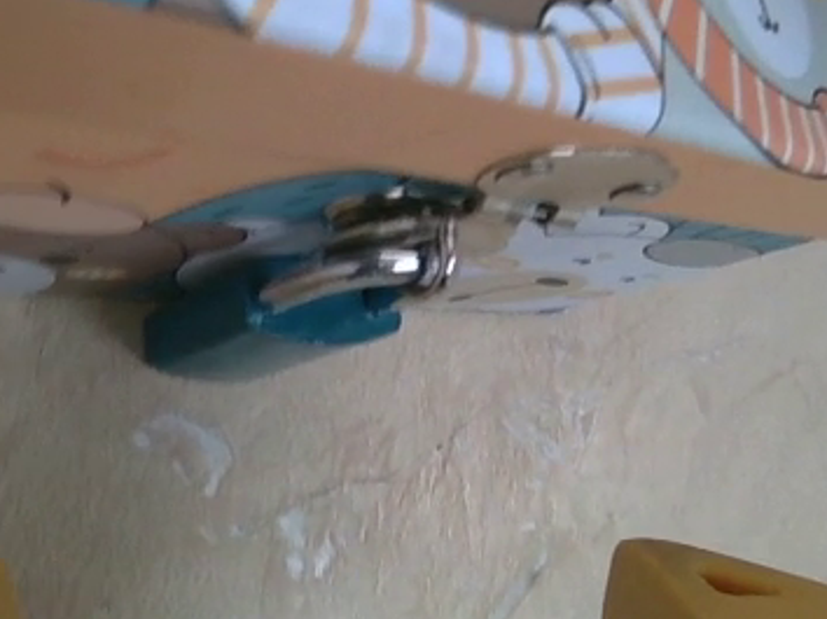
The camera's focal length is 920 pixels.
<question>If you sort the padlock seen at column 253, row 330 and the metal hasp seen at column 402, row 251 by negative x ascending, which is at index 0, the metal hasp seen at column 402, row 251 or the padlock seen at column 253, row 330?</question>
<answer>The metal hasp.</answer>
<question>With x increasing toward the image's left edge, which of the padlock seen at column 253, row 330 or the metal hasp seen at column 402, row 251 has the smaller x?</question>
<answer>The metal hasp.</answer>
